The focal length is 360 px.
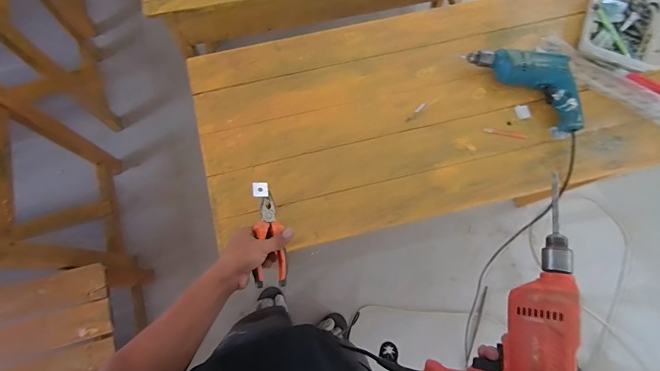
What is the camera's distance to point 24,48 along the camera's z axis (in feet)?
3.323

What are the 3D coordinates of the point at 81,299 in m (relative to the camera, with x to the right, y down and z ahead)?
(-0.653, 0.299, 0.917)

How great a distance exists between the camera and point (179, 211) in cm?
147.7

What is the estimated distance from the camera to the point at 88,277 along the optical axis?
3.021ft

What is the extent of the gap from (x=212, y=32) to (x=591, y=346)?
1664mm

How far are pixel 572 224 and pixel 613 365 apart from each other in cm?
60.8

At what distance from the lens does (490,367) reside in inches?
18.29

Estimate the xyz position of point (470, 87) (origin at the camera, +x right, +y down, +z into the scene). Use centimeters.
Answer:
(30.9, -21.6, 82.0)

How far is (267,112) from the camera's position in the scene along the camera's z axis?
0.781 meters

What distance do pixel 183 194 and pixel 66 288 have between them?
0.618 meters

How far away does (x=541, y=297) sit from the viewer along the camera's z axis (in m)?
0.444

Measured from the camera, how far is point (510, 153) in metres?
0.783

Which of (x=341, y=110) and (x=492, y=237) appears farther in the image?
(x=492, y=237)

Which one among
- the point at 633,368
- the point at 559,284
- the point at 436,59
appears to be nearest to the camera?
the point at 559,284

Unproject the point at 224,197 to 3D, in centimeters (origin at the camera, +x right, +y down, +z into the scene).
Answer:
(-21.5, 2.3, 72.5)

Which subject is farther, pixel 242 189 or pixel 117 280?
pixel 117 280

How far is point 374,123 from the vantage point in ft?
2.572

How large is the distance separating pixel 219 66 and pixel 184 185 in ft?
2.790

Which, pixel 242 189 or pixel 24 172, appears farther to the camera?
pixel 24 172

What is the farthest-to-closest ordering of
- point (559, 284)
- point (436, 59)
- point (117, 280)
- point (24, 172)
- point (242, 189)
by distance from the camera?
point (24, 172), point (117, 280), point (436, 59), point (242, 189), point (559, 284)

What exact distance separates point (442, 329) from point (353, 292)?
1.260ft

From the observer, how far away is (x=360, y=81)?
2.635 feet

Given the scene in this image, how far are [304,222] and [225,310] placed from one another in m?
0.696
